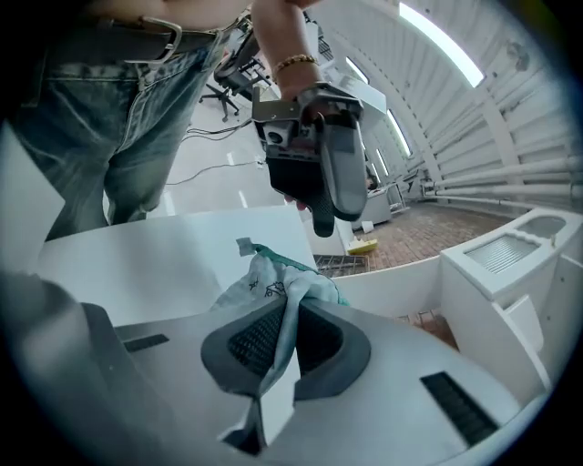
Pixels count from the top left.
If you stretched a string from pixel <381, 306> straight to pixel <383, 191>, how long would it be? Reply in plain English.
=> In the real scene, pixel <381, 306> and pixel <383, 191> are separated by 2.40 meters, point to point.
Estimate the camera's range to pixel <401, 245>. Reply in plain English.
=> The range from the camera to pixel <401, 245> is 1.22 meters.
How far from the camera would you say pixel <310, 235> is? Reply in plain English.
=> The photo places pixel <310, 235> at a depth of 1.52 meters.
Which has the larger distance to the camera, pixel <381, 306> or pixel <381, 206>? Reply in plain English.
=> Between pixel <381, 206> and pixel <381, 306>, the one that lies farther from the camera is pixel <381, 206>.
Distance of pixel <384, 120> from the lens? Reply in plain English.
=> The distance from the camera to pixel <384, 120> is 2.75 meters.
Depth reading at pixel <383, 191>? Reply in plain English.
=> In camera coordinates, pixel <383, 191> has a depth of 2.20 meters.
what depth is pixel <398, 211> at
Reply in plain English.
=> Measured from the camera, pixel <398, 211> is 2.47 meters away.
